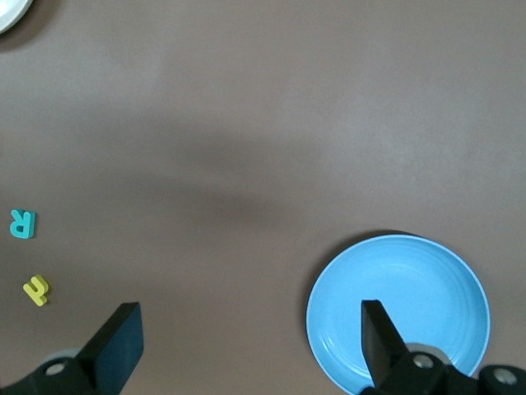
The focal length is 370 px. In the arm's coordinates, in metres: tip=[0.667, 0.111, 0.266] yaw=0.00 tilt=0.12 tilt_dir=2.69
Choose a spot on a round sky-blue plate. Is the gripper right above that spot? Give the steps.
Round sky-blue plate: pixel (400, 313)
Where the gripper would land: (289, 206)
Error right in the image ≈ 0.126 m
Error up in the image ≈ -0.123 m
Image right, in the arm's axes = (cos(yaw), sin(yaw)) = (cos(0.00), sin(0.00)) = (1.000, 0.000)
Image up, in the arm's axes = (-sin(yaw), cos(yaw)) = (0.000, 1.000)
Move = error right × image right + error up × image up = 0.126 × (1.000, 0.000) + (-0.123) × (0.000, 1.000) = (0.126, -0.123) m
Target = tip + move = (0.667, 0.111) + (0.126, -0.123) = (0.793, -0.012) m
Distance to move = √(0.126² + (-0.123)²) = 0.176 m
Lined up (within 0.02 m)? 0.176 ≥ 0.02, so no
